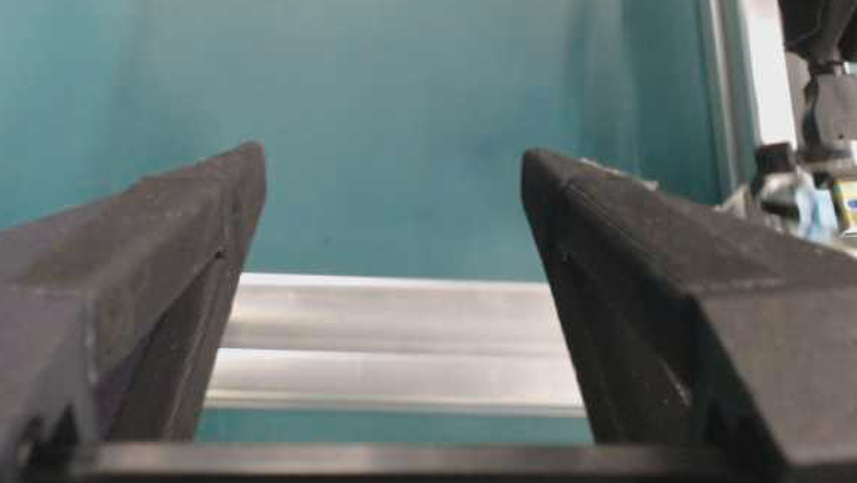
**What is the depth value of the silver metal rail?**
~22.9 centimetres.

